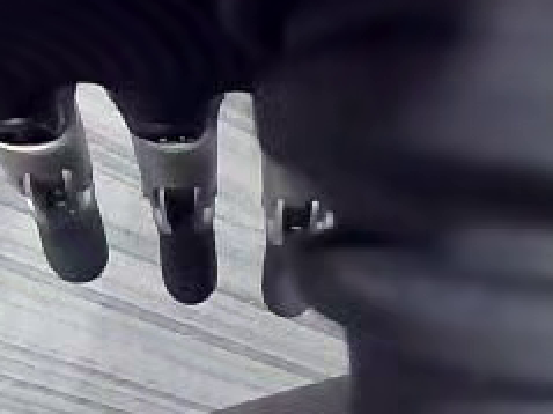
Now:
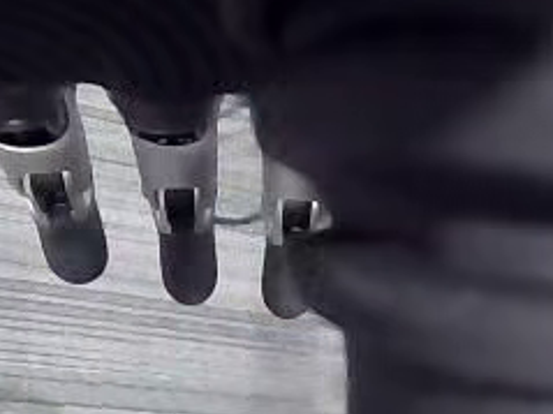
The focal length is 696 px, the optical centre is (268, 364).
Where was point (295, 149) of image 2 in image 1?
on the gripper
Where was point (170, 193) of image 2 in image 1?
on the gripper
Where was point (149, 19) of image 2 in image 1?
on the gripper
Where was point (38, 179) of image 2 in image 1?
on the gripper
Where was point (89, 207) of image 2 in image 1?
on the gripper
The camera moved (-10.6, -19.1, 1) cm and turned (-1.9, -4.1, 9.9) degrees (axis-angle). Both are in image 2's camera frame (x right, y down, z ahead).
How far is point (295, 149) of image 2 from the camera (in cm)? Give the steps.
In image 1: it moves with the camera, so can't triangulate
Depth ≈ 6.5 cm
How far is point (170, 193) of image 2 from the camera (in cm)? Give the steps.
In image 1: it moves with the camera, so can't triangulate
Depth ≈ 15.5 cm
